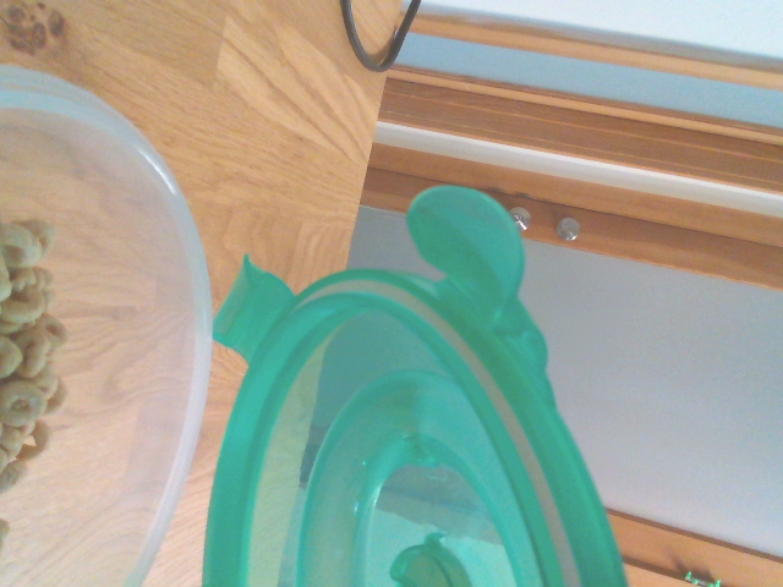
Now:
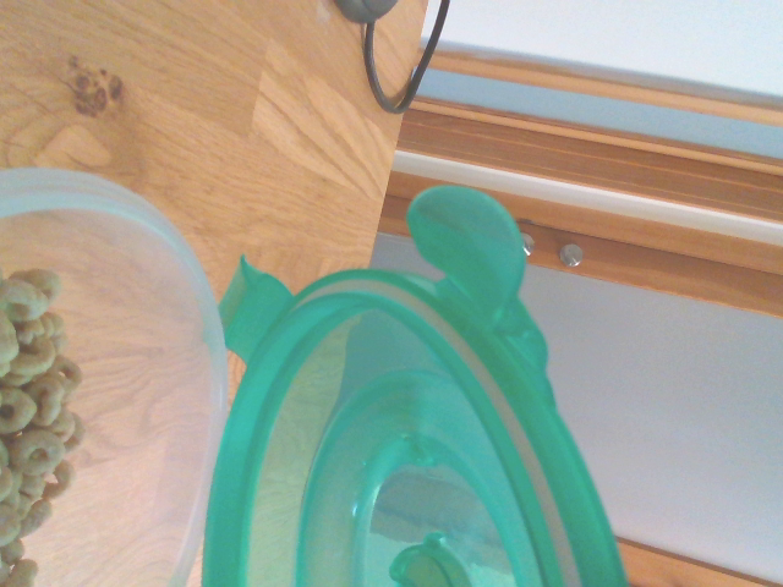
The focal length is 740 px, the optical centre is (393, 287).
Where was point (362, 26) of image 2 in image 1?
out of view
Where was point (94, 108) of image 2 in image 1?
[32, 44]
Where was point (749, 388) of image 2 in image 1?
[747, 361]
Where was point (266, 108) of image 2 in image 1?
[231, 56]
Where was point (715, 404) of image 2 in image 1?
[713, 377]
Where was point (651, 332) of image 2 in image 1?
[649, 305]
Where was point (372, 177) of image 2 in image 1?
[354, 139]
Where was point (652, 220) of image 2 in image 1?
[650, 193]
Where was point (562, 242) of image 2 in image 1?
[559, 216]
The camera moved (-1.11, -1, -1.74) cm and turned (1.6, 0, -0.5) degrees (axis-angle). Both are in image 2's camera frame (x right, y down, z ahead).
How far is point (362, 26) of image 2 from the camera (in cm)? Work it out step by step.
In image 1: out of view, so can't triangulate
Depth by eye: about 46.2 cm
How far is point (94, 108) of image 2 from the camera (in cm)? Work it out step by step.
In image 1: (32, 44)
Lens distortion: small
Without the rotation = (32, 44) rotated by (-1.6, 0, 0.5) degrees = (37, 64)
Shift in x = 37 - 94 = -57 px
Pixels from centre = 37 - 393 = -356 px
Depth = (focal length * move right - pixels from centre * move ahead) / shift = (740 * (-1.11) - (-356) * (-1.74)) / (-57) = (-821.4 - 619.44) / (-57) = -1440.84 / (-57) = 25.3 cm
